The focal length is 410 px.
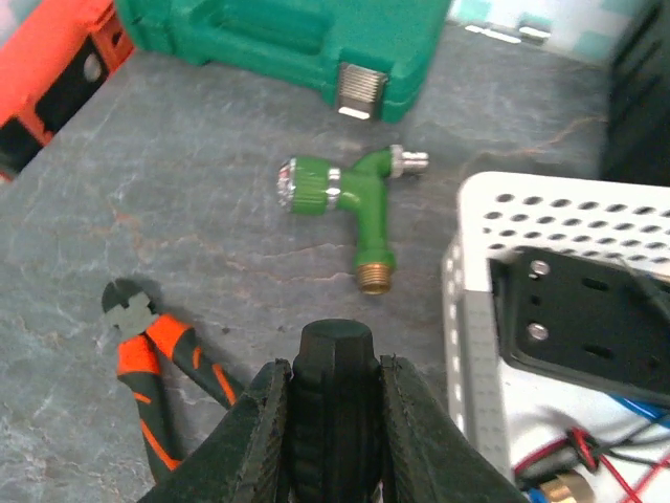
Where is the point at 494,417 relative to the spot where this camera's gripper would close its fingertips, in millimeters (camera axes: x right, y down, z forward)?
(57, 28, 58)

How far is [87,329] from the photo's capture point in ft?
0.797

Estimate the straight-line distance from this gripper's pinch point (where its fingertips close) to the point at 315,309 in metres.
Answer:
0.161

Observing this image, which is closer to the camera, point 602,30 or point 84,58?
point 84,58

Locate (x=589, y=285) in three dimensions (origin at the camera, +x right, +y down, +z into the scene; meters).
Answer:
(0.150, 0.018, 0.244)

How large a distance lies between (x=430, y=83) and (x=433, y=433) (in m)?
0.347

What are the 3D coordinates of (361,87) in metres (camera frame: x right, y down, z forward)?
(0.015, -0.124, 0.301)

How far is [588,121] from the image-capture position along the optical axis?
0.341 metres

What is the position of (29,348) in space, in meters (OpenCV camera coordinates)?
(-0.182, 0.054, 0.236)

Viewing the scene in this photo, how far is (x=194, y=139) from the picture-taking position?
1.029 feet

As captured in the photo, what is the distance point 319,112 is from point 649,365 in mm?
278

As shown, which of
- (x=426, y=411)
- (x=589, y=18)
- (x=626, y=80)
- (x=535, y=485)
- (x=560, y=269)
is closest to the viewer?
(x=426, y=411)

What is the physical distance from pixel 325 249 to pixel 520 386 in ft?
0.479

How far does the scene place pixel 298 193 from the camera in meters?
0.264

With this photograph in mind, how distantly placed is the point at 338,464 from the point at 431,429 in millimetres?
21

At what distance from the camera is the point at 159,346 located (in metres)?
0.227

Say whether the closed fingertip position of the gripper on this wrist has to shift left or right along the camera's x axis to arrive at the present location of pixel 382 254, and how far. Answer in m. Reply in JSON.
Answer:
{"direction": "right", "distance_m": 0.024}

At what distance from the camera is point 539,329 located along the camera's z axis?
0.738 ft

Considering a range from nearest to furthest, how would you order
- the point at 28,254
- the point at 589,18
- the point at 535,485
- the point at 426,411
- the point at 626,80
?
1. the point at 426,411
2. the point at 535,485
3. the point at 28,254
4. the point at 626,80
5. the point at 589,18

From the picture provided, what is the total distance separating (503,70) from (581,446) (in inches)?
12.23

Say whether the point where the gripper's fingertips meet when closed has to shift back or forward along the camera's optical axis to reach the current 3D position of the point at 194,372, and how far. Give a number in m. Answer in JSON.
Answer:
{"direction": "forward", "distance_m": 0.125}

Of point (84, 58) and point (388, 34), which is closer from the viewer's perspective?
point (388, 34)

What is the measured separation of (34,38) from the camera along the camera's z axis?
31.0 centimetres

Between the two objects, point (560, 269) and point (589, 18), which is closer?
point (560, 269)

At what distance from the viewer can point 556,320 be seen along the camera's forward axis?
22.8 cm

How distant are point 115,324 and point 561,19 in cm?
46.0

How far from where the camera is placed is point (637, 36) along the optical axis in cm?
32.5
